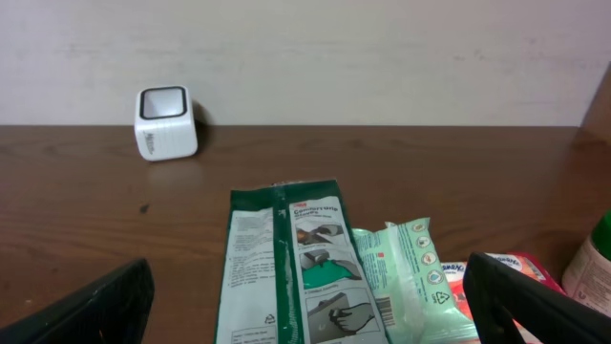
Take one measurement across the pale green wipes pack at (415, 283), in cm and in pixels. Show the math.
Actual span ≈ 5.8 cm
Opposite edges: (375, 298), (443, 273)
Apparent span = √((443 − 375)² + (298 − 273)²) = 72 px
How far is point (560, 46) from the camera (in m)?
0.534
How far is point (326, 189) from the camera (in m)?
0.393
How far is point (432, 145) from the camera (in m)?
0.543
